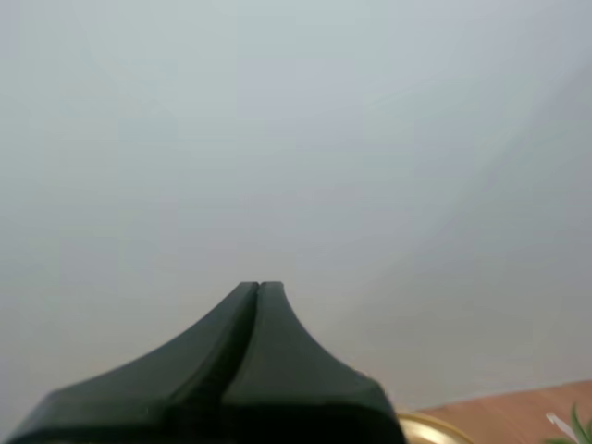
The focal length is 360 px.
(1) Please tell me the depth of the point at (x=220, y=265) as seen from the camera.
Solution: Roughly 48.0 cm.
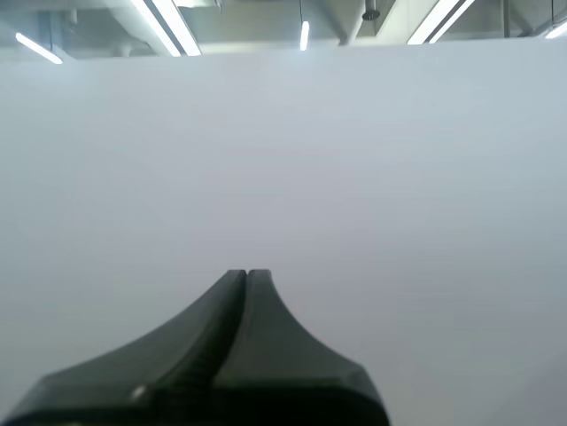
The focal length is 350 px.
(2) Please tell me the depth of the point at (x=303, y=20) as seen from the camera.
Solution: Roughly 320.7 cm.
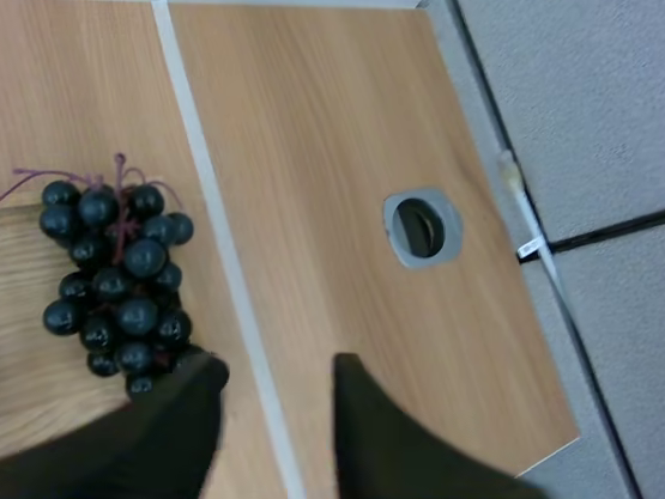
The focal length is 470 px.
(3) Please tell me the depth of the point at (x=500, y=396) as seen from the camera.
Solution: Roughly 40.0 cm.
